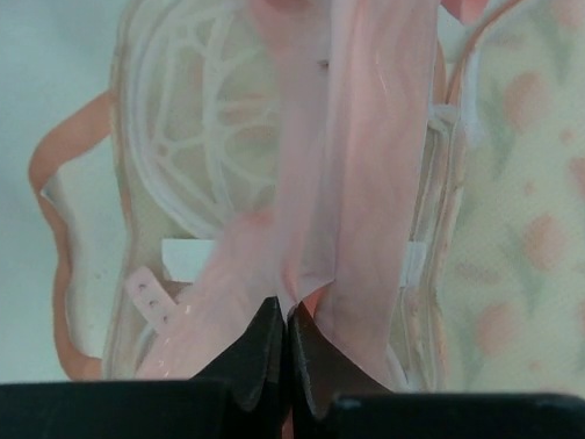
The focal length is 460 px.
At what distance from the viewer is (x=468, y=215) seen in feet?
0.779

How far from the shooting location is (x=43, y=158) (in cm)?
27.3

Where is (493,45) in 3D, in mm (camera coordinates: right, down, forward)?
(101, -87, 233)

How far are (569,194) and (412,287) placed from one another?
92 mm

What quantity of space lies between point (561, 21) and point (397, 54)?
0.143 metres

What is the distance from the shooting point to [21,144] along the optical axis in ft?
0.911

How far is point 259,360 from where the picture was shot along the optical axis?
0.295ft

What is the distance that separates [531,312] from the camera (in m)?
0.234

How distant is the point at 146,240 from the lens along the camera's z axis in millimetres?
259

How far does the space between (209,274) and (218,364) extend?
0.149 meters

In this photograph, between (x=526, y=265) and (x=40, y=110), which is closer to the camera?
(x=526, y=265)

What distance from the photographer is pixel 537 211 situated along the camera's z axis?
23.2cm

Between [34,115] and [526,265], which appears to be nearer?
[526,265]

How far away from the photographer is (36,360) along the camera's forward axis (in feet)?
0.928

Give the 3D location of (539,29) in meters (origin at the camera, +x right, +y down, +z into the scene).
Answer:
(0.122, -0.094, 0.229)

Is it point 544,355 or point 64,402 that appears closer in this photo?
point 64,402

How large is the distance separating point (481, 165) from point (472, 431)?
0.225 m

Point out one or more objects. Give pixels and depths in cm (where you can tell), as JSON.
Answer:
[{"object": "laundry bag", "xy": [558, 185], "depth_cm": 23.0}, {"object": "bra", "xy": [361, 174]}]
